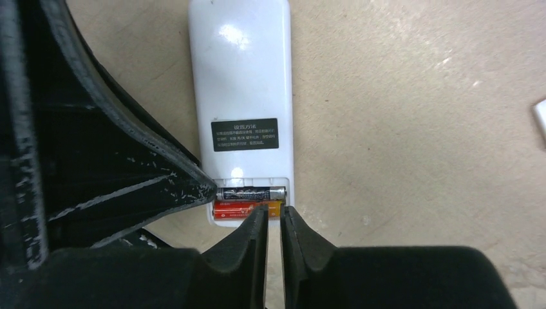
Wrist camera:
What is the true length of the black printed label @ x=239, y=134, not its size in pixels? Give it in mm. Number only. 36
